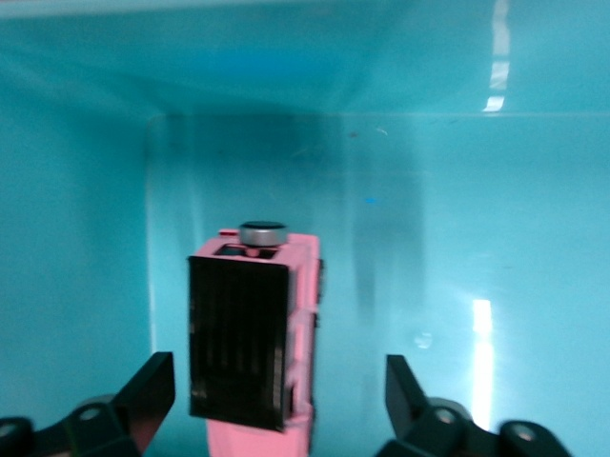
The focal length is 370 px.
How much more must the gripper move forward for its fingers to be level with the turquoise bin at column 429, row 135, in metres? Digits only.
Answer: 0.025
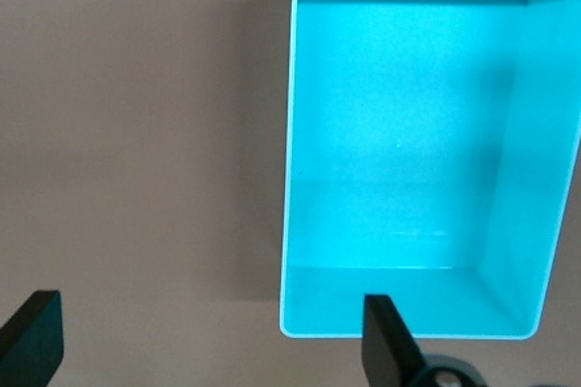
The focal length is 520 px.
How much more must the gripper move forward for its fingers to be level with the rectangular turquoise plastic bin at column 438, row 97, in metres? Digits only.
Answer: 0.346
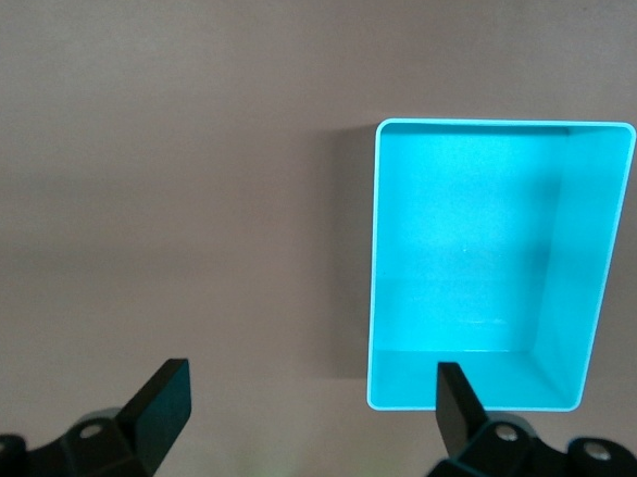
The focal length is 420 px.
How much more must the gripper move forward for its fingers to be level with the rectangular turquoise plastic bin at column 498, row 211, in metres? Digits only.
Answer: 0.343
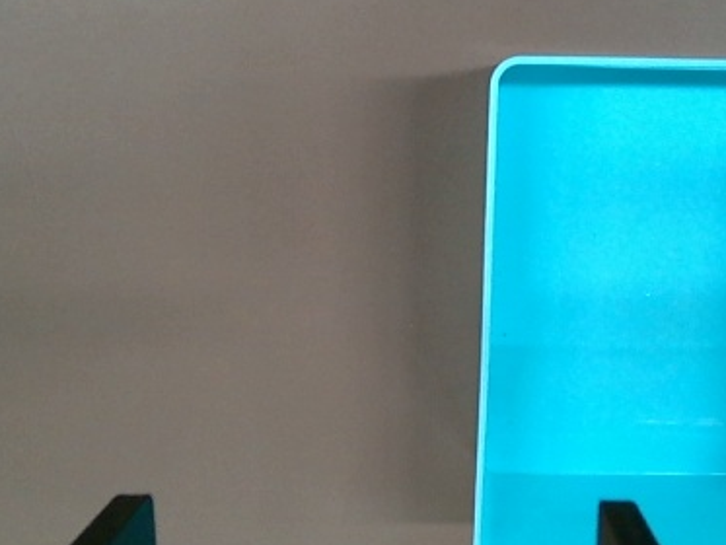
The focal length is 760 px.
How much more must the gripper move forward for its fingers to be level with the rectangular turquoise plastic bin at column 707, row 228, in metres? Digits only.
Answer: 0.344
